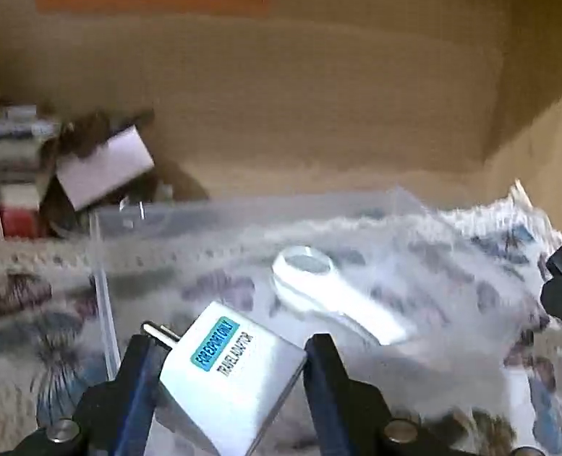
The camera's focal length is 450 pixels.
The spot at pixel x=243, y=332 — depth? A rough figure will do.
Roughly 111 millimeters from the viewpoint.
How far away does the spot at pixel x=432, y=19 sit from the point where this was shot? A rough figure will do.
Looks like 429 millimeters.
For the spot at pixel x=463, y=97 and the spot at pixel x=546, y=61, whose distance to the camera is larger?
The spot at pixel x=463, y=97, it's more distant.
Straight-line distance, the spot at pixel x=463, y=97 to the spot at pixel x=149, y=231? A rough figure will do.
That's roughly 403 millimeters.
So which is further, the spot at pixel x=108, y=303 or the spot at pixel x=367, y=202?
The spot at pixel x=367, y=202 is more distant.
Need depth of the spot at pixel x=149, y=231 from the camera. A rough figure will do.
312 millimeters, roughly.
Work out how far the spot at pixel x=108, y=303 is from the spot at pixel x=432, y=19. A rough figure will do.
Roughly 429 millimeters in a straight line.
